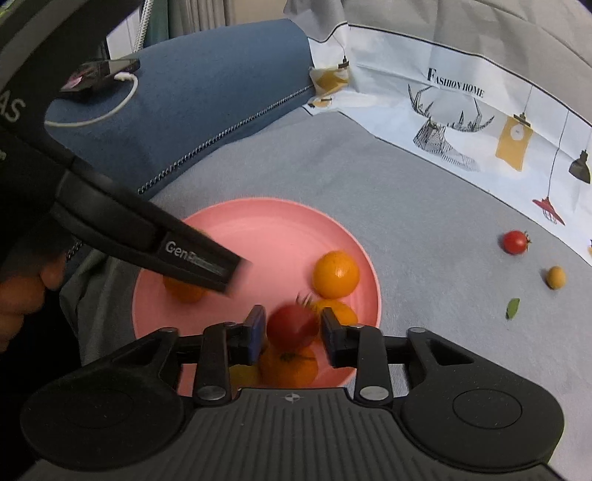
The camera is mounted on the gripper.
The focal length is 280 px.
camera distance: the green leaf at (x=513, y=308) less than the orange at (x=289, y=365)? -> No.
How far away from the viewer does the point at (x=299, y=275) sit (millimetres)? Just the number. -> 236
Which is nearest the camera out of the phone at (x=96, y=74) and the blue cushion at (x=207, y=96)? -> phone
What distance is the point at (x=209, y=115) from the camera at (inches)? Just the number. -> 12.0
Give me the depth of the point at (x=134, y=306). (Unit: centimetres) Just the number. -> 18.9
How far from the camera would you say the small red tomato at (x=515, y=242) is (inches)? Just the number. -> 10.2
